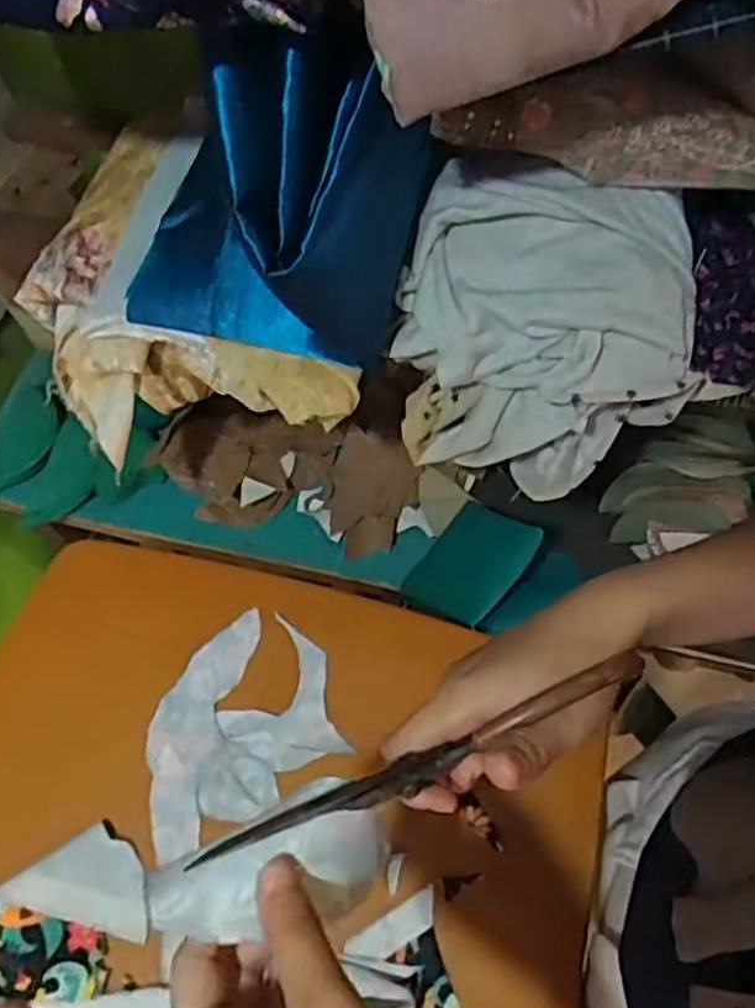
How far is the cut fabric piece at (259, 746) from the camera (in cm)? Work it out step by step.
Endpoints: (148, 796), (327, 664)
Real span ≈ 16.5 cm
Span in pixels = √((327 − 148)² + (796 − 664)²) = 222 px
Focal length ≈ 780 px
Depth = focal length × real span ÷ span in pixels = 780 × 16.5 ÷ 222 = 58.0 cm
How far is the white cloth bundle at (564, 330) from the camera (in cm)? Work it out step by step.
Endpoints: (544, 165), (544, 502)
Real span ≈ 22.3 cm
Span in pixels = 502 − 165 = 337 px
Depth = focal length × real span ÷ span in pixels = 780 × 22.3 ÷ 337 = 51.6 cm
